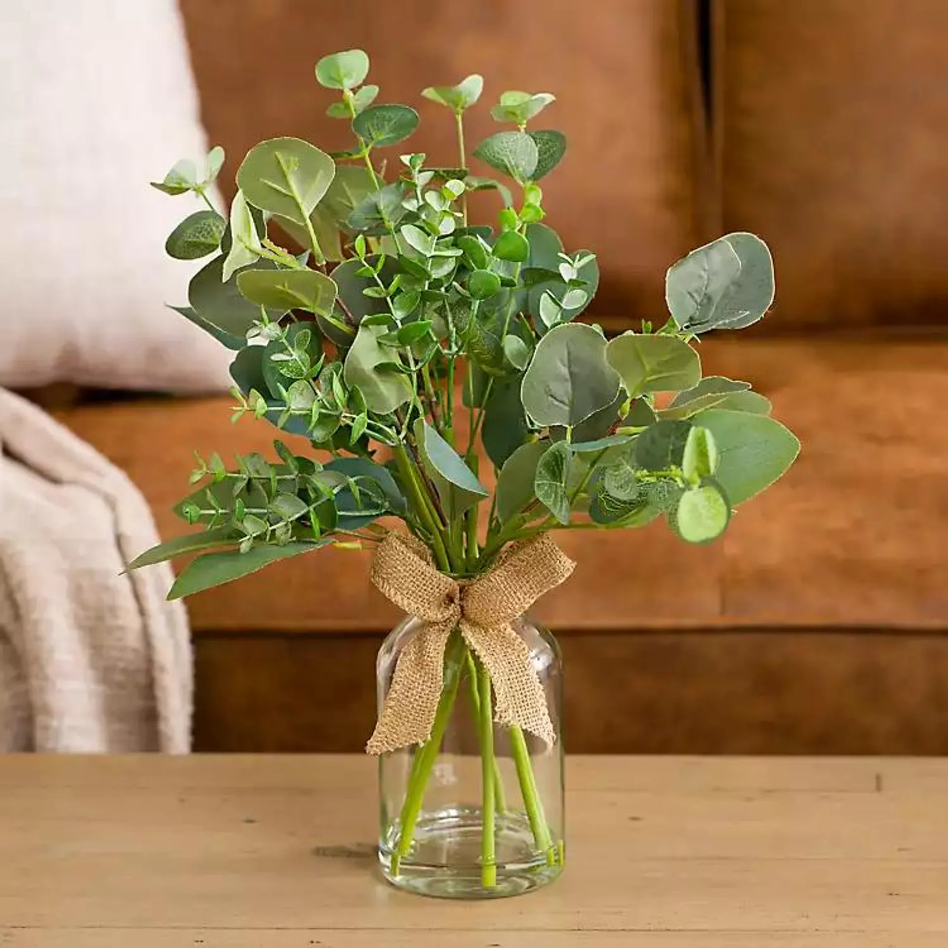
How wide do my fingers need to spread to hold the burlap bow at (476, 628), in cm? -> Something like 9.7cm.
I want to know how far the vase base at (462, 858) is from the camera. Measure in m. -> Roughly 1.163m.
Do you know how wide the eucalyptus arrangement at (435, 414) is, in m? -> Probably around 0.281m.
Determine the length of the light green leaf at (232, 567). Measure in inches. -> It's 3.1in long.
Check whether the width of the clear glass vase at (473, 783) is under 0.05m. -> No.
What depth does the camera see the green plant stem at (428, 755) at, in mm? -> Maybe 1165mm.
